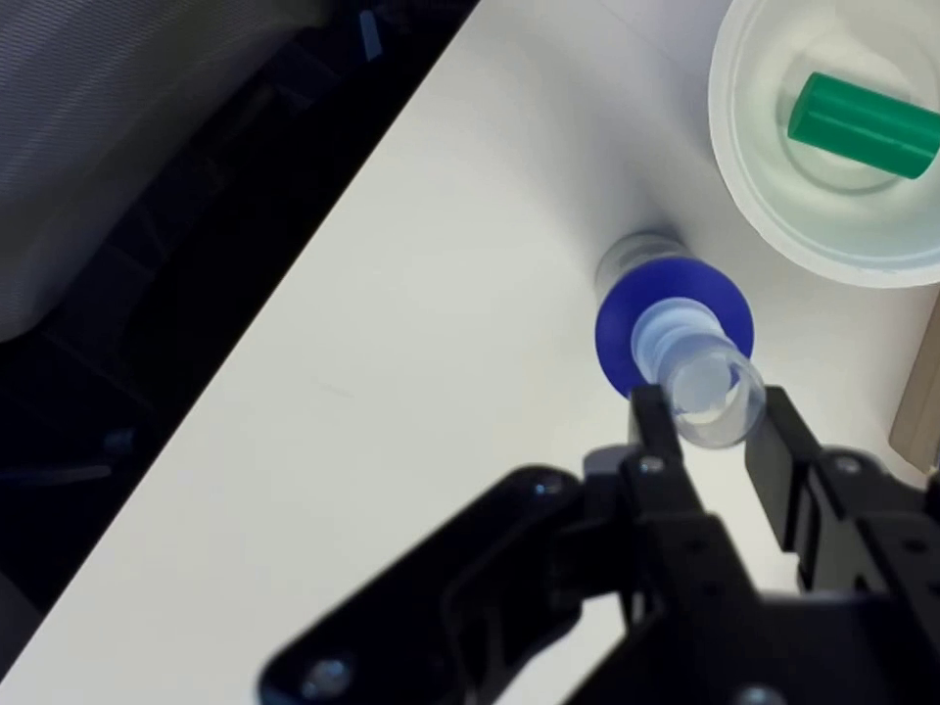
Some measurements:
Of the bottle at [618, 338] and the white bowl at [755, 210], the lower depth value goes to the bottle.
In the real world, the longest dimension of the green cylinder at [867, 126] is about 66 mm.
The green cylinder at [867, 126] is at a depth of 318 mm.
